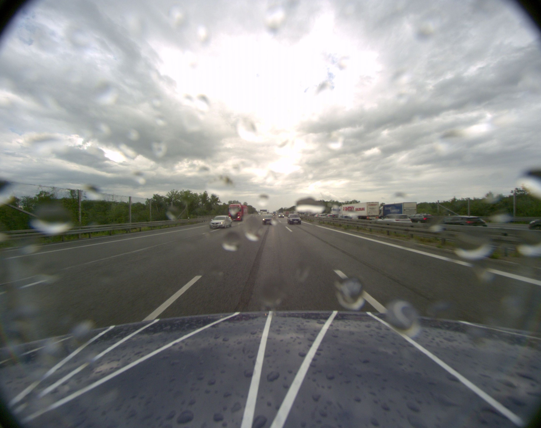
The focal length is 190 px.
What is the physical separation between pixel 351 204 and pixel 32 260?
161 feet

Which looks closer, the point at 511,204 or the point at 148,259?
the point at 148,259

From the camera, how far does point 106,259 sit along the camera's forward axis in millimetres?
7565

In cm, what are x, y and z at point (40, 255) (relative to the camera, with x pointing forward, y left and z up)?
(893, 1085, -184)

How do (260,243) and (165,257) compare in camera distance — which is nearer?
(165,257)

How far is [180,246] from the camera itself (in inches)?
406

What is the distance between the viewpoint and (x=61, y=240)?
1557cm

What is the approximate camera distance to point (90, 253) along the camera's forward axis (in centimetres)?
899

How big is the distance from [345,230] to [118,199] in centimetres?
2389

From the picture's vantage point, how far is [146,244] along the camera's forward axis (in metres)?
11.4

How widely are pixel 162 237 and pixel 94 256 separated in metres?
6.83

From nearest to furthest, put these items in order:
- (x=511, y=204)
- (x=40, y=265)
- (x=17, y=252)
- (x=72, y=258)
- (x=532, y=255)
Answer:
(x=532, y=255), (x=40, y=265), (x=72, y=258), (x=17, y=252), (x=511, y=204)

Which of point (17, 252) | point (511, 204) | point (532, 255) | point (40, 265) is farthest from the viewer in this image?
point (511, 204)

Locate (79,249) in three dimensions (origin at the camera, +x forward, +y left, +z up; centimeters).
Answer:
(1024, 1034, -179)

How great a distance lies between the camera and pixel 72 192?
16.3 metres

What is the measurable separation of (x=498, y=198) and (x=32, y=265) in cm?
6136

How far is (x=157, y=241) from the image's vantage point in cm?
1273

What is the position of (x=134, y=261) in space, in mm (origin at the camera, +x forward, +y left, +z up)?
(7047, 5101, -1690)

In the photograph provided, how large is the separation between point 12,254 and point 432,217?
36786 mm

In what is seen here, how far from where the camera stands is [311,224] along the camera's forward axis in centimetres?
2487

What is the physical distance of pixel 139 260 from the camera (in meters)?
7.25

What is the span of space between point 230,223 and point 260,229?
5.95 metres

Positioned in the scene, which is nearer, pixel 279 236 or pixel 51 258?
pixel 51 258
